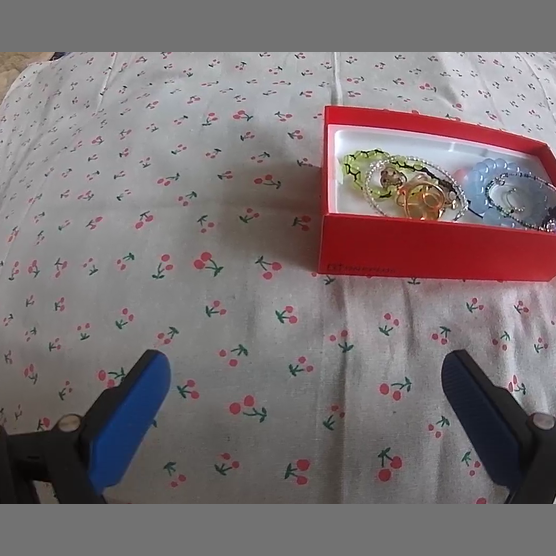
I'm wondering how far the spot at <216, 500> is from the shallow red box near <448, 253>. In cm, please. 17.9 cm
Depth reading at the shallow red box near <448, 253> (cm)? 16.1 cm
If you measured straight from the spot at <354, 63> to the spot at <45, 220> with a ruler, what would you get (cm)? 35.3 cm
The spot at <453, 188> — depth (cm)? 17.1 cm
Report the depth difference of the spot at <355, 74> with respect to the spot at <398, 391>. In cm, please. 13.6 cm
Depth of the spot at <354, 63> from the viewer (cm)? 29.7 cm
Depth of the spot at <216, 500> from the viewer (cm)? 13.2 cm
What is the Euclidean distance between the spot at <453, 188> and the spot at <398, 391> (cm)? 12.4 cm
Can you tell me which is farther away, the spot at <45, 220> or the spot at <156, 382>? the spot at <45, 220>
